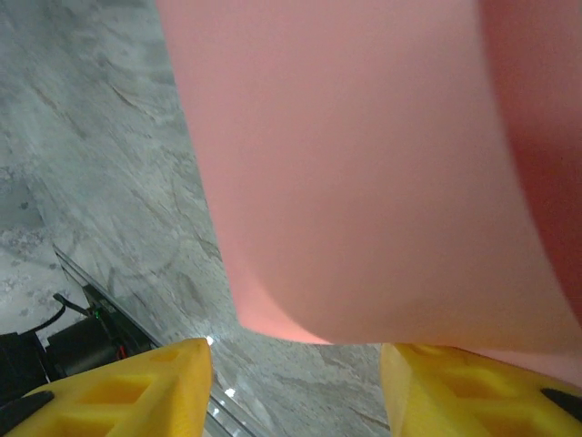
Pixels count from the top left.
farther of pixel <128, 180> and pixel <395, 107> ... pixel <128, 180>
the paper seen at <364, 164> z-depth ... 7.7 cm
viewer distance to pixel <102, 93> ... 18.1 cm
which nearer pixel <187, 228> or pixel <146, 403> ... pixel <146, 403>
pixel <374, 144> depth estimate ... 7.4 cm
